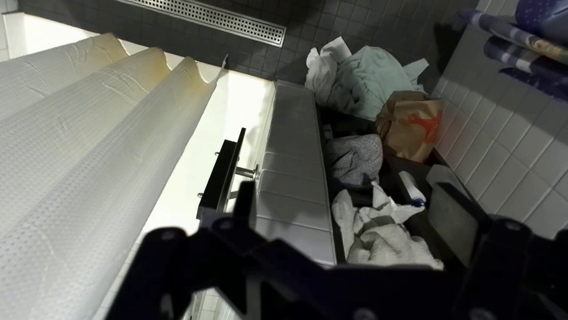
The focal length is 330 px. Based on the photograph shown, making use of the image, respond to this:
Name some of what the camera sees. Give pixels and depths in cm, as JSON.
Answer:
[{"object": "brown paper bag", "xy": [410, 126], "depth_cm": 99.8}, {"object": "black-edged fixture", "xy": [222, 173], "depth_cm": 74.2}]

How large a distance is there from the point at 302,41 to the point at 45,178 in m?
0.89

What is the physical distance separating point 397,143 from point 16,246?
940 mm

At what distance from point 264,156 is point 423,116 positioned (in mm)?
536

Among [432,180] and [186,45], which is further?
[186,45]

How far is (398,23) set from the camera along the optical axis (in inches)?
44.22

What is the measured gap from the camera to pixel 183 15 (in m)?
1.12

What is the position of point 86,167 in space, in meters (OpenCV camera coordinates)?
(-0.333, 0.012, 0.549)

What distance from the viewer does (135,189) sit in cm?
66.3

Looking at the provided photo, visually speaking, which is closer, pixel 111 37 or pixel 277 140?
pixel 277 140

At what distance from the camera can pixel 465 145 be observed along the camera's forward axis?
94.3cm

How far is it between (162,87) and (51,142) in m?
0.31

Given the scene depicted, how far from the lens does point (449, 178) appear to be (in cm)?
89.1

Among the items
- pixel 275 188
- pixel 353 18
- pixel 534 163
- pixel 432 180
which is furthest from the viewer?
pixel 353 18

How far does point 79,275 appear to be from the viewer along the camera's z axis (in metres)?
0.48

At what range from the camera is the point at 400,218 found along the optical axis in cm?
69.8

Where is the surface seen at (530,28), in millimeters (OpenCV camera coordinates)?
(492, -263, 651)

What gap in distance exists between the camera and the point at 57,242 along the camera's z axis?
1.481ft
